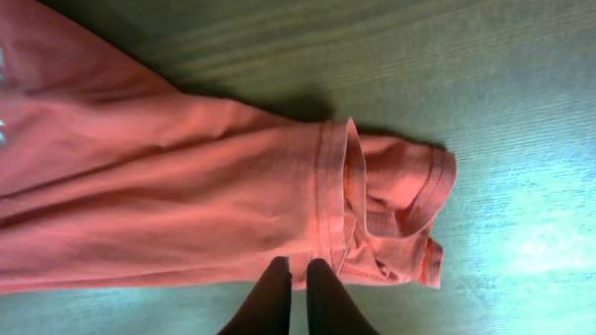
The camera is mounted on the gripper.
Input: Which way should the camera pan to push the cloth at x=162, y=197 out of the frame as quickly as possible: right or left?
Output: right
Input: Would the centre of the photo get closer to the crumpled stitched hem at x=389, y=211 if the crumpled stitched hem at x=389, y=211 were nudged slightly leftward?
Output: yes
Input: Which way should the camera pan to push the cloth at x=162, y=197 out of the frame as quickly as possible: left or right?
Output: right
